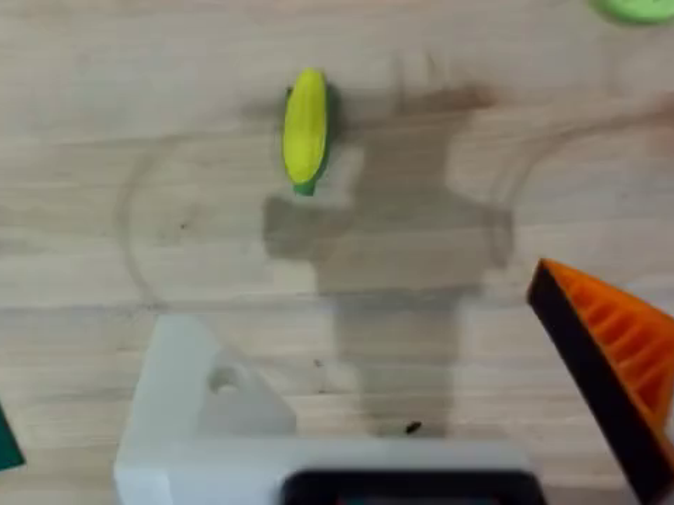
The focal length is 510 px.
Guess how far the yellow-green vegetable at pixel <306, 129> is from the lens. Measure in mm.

About 364 millimetres.

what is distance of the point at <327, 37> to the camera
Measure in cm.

About 38.9 centimetres.

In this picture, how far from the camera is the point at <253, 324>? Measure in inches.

About 16.9 inches.

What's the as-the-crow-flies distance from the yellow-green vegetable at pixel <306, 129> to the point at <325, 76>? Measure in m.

About 0.057 metres.

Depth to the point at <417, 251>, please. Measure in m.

About 0.416 metres.

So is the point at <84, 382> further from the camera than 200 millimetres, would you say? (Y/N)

Y.

